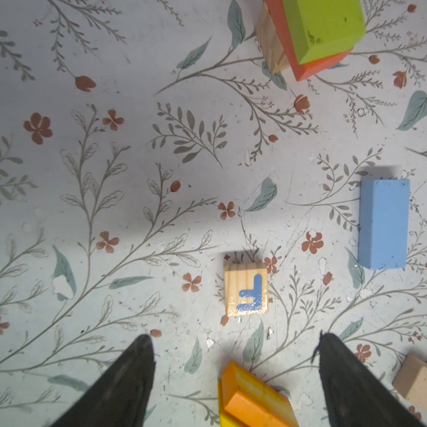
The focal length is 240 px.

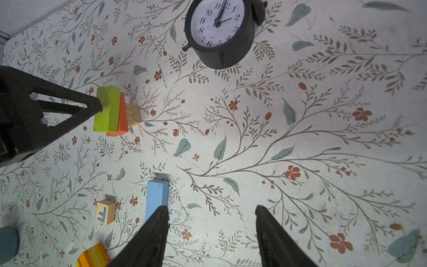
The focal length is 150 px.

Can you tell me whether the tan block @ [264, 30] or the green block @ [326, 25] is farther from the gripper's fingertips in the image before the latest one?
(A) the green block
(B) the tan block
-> B
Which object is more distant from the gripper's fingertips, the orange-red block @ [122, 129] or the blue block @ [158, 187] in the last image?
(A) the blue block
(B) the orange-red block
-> B
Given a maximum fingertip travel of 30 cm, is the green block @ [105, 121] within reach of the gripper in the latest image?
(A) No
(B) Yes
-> B
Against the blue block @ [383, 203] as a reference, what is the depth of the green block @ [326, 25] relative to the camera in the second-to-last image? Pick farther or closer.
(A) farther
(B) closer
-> B
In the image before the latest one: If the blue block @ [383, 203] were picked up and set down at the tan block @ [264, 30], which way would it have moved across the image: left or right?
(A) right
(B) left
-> B
